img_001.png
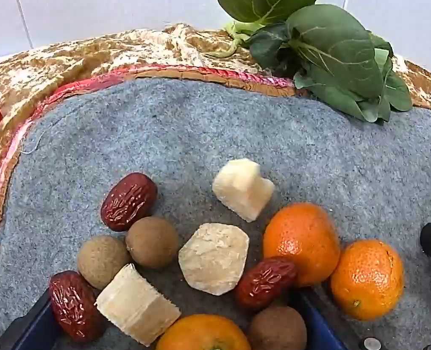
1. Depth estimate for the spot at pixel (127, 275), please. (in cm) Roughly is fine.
8 cm
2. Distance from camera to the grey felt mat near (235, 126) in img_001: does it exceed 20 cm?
no
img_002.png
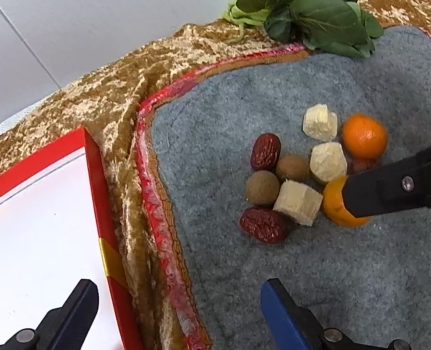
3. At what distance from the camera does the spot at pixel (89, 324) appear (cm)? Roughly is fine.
8 cm
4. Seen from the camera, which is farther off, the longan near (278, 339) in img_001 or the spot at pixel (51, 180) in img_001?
the spot at pixel (51, 180) in img_001
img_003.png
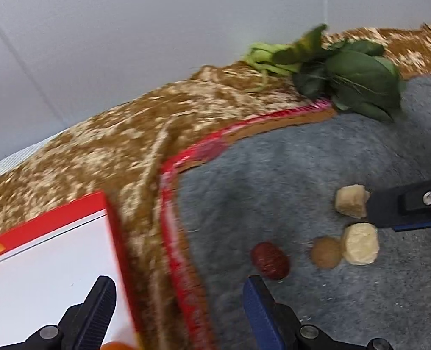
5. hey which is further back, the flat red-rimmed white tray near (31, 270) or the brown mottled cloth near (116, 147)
the brown mottled cloth
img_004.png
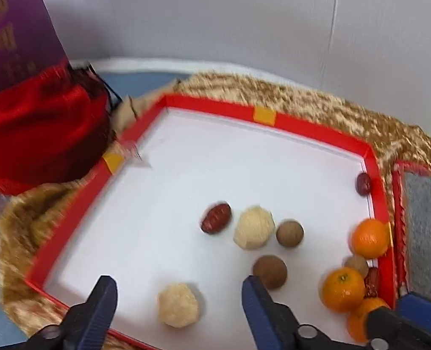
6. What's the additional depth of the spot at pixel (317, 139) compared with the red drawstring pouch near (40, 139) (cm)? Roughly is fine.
9 cm
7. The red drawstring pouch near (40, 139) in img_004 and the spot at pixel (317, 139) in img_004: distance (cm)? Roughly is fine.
29 cm
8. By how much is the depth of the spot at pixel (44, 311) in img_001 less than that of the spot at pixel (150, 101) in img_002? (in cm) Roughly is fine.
16 cm
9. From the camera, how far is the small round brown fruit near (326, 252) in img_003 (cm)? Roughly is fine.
15 cm
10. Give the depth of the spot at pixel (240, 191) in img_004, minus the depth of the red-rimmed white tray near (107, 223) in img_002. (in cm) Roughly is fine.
8 cm
